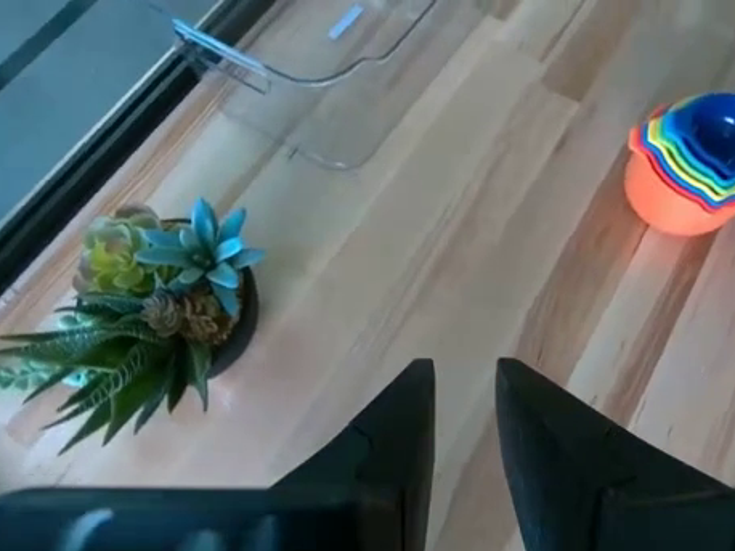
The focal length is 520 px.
- fingertip distance (the basket at pixel (x=313, y=97)) (cm): 36.5
